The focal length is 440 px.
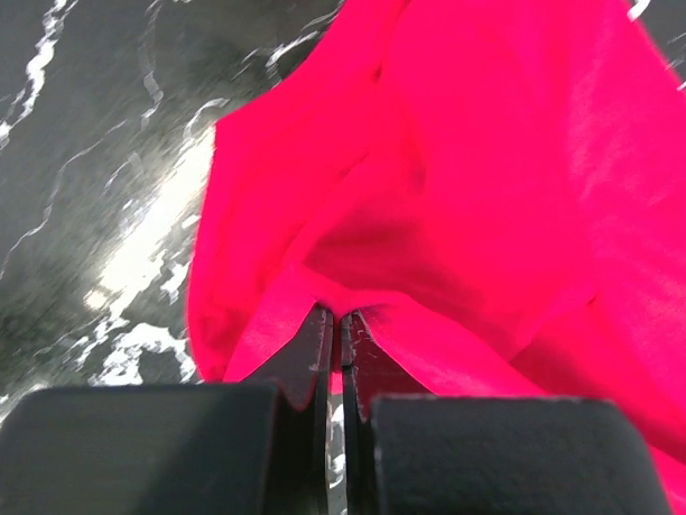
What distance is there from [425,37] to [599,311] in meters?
0.19

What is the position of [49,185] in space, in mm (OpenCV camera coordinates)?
(-156, -38, 231)

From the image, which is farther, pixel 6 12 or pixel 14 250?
pixel 14 250

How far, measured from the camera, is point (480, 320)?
0.819ft

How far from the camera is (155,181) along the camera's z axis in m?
0.23

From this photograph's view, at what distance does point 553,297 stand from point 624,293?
5.0cm

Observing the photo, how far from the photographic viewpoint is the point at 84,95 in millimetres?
223

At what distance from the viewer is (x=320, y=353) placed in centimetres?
10.0

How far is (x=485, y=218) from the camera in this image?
0.24 m

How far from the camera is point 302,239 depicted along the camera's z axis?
0.23 m

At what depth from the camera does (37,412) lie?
32mm

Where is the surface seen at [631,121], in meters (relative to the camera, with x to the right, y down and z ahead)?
(0.162, -0.076, 0.243)

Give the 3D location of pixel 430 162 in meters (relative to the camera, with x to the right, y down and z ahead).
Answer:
(0.047, -0.051, 0.232)

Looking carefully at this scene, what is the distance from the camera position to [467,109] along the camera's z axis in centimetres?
22.9

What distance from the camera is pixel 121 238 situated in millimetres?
241

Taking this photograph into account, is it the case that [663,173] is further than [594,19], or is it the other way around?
[663,173]

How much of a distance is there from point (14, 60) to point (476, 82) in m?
0.23

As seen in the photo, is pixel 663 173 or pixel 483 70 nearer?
pixel 483 70

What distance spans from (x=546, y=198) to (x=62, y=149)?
262mm

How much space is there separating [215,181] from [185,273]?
0.182 feet

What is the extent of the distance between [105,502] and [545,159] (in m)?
0.26
